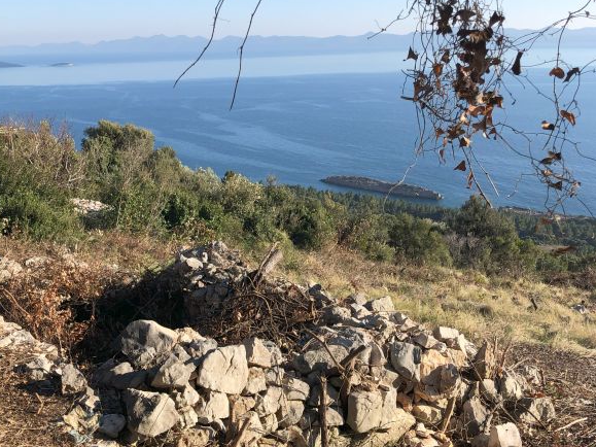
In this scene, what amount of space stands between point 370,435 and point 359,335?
3.04 ft

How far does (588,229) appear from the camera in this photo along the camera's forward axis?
2351cm

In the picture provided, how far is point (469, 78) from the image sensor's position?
2.20 m

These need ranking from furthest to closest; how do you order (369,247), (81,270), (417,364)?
1. (369,247)
2. (81,270)
3. (417,364)

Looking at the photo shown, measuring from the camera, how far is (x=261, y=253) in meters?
13.5

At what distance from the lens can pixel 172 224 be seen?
13869 mm

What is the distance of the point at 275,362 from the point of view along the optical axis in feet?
15.8

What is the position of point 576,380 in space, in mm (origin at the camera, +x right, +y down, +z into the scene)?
(3380, 1902, 6774)

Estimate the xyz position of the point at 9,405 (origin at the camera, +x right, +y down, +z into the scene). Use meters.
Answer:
(-2.03, 1.28, 3.87)

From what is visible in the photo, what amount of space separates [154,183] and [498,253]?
46.1 ft

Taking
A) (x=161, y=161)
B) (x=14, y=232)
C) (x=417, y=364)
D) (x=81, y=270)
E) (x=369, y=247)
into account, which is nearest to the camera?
(x=417, y=364)

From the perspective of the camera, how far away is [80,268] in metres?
6.70

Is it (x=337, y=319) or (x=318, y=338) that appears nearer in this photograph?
(x=318, y=338)

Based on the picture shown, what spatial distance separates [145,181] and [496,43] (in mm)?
13807

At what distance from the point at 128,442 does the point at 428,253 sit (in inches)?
696

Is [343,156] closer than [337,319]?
No

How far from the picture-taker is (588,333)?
10225 mm

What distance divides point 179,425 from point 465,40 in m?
3.18

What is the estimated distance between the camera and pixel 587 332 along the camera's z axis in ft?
33.9

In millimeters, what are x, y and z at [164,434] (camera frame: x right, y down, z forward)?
(-947, 1490, 3908)

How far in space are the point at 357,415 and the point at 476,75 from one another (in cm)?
321

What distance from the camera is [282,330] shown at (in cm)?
567

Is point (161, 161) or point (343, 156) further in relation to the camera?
point (343, 156)
